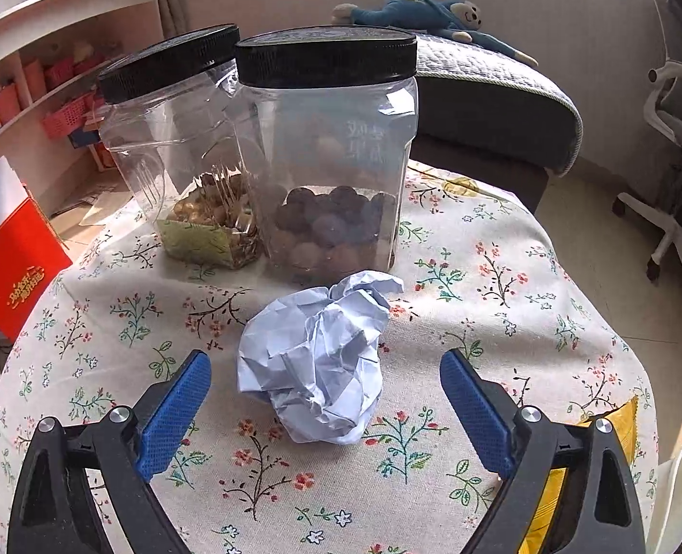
distance camera the tabletop seen at (495, 296)
Answer:
About 7.8 in.
Between the spot at (433, 308) and the spot at (227, 420), what's the distance?
Answer:
About 5.6 in.
Say the depth of the spot at (282, 82).
Answer:
About 3.9 in.
Ranking the jars seen at (327, 152) and the crumpled paper seen at (315, 361) by distance from the camera, which comes out farther?
Answer:
The jars.
